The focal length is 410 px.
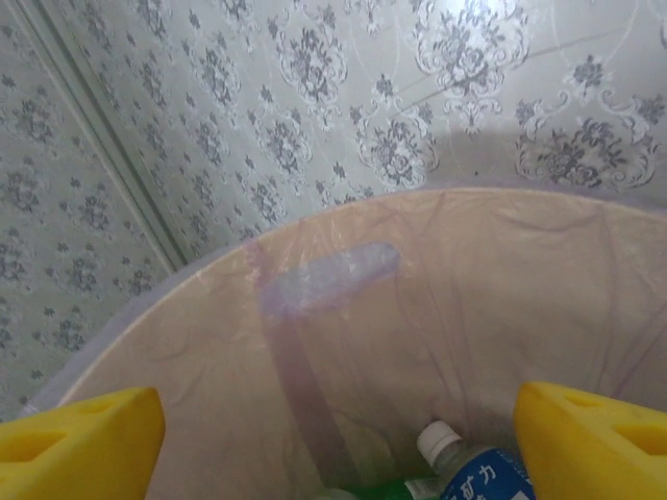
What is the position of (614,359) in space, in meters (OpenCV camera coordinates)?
(0.139, 0.054, 0.200)

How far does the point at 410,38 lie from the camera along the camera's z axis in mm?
235

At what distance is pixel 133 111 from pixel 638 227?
0.518 m

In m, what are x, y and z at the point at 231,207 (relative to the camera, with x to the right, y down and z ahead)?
(-0.122, -0.050, 0.481)

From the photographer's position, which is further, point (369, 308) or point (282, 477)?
point (282, 477)

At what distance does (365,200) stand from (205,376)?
126mm

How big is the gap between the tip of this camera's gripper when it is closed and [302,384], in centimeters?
17.2

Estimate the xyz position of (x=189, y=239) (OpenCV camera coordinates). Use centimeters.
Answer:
(-22.2, -1.7, 61.8)

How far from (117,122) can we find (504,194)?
511 mm

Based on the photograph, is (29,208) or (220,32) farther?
(29,208)

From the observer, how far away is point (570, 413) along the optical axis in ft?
0.238

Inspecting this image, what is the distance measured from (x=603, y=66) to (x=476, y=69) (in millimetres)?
60

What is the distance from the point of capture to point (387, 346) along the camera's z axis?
26.6 centimetres

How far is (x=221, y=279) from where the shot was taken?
214 millimetres

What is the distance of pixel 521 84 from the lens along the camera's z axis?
21.3 centimetres

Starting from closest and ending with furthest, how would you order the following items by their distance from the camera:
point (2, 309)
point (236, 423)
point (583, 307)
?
point (583, 307)
point (236, 423)
point (2, 309)

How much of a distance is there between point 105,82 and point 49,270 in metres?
0.251

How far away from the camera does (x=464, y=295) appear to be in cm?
24.2

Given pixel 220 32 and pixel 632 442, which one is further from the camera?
pixel 220 32

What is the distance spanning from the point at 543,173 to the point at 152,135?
0.445m

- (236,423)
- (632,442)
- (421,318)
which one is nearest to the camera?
(632,442)

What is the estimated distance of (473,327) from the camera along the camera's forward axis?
25.4 cm

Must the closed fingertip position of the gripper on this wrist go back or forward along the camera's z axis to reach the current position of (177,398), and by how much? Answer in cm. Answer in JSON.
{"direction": "forward", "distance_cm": 10.7}

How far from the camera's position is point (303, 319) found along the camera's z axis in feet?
0.788

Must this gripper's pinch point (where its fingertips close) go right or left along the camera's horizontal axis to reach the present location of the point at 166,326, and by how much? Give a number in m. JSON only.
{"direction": "left", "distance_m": 0.081}

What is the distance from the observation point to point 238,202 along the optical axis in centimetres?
46.6

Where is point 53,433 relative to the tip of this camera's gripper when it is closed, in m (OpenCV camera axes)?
(-0.050, -0.003, -0.023)
